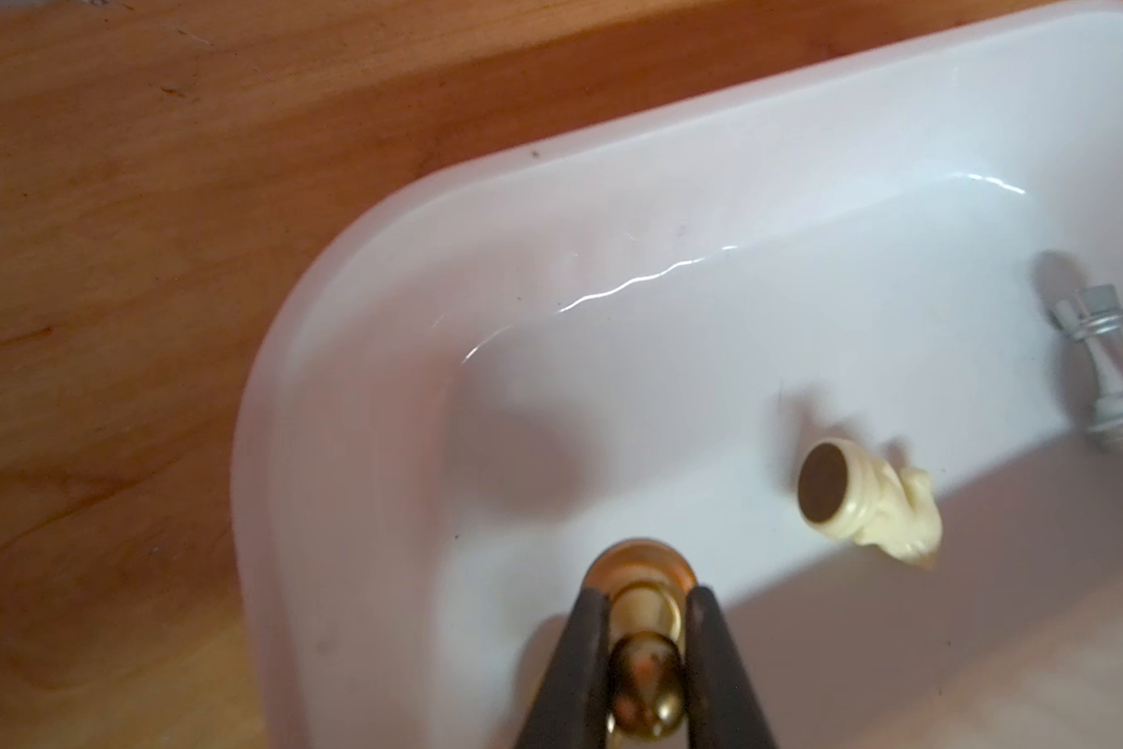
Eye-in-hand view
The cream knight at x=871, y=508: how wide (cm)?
2.3 cm

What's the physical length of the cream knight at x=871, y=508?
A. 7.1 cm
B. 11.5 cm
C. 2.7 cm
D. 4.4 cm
D

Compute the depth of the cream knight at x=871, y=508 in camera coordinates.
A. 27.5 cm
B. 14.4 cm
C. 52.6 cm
B

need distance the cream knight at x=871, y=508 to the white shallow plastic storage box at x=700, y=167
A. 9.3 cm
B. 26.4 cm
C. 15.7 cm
A

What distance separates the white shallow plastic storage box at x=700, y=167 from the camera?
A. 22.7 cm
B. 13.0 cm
B

